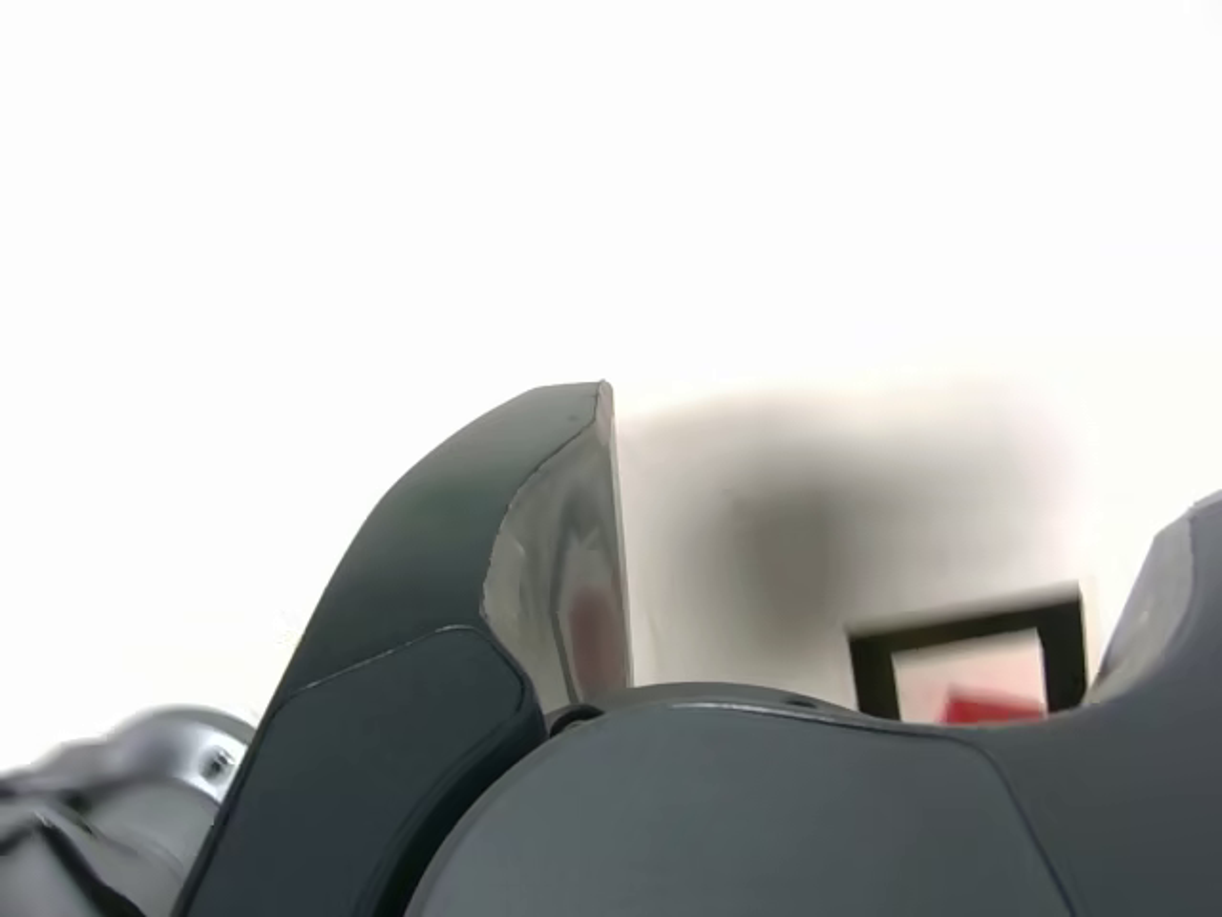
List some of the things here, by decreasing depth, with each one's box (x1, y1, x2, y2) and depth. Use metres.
1. red object: [941, 690, 1046, 724]; 0.321 m
2. black square frame: [850, 594, 1086, 720]; 0.311 m

